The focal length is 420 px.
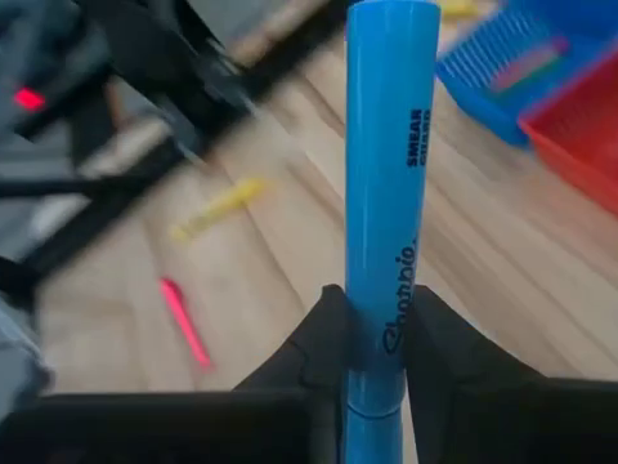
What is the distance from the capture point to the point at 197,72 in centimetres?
55.6

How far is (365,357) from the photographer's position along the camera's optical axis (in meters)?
0.096

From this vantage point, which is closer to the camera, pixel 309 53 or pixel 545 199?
pixel 545 199

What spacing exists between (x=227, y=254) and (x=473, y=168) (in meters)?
0.276

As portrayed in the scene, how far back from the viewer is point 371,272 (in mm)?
90

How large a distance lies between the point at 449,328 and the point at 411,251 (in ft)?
0.061

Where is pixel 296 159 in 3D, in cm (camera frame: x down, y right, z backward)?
(-8.6, -1.4, -49.8)

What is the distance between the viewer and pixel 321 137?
495 millimetres

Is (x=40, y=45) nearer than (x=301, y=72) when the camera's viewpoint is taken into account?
No

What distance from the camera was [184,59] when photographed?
20.74 inches

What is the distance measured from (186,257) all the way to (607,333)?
0.423 meters

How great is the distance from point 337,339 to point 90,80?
90.9cm

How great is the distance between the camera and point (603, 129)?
334mm

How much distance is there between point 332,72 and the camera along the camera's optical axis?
21.52 inches

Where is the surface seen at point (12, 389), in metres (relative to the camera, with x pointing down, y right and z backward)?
(0.200, -0.375, -0.541)

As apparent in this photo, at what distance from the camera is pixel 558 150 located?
0.290m

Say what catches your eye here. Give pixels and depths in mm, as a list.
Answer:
- blue marker [392, 169]: 83 mm

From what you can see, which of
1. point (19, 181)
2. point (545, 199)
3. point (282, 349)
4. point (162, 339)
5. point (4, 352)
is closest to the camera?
point (282, 349)
